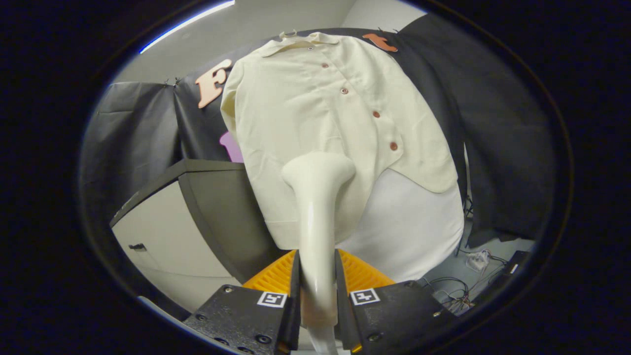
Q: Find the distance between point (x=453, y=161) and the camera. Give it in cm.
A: It's 25.1 cm away.
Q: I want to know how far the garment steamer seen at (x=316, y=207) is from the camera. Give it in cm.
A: 15.2 cm.
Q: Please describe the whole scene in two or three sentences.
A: A gripper with orange-yellow fingers holds a white, steamer-like tool in front of a cream button-up shirt that is hanging up. Dark fabric covers the background, with decorative letters on it, and a cabinet with dark edges stands to the left. Some cables lie on the floor at the lower right.
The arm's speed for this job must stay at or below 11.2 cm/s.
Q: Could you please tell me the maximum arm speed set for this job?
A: The maximum arm speed for this job is 11.2 cm/s.
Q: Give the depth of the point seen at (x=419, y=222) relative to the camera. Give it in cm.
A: Roughly 25.1 cm from the viewpoint.
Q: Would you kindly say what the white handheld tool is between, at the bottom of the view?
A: The white tool is between the orange-yellow fingers of the gripper.
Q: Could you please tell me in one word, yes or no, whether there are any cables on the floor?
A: Yes
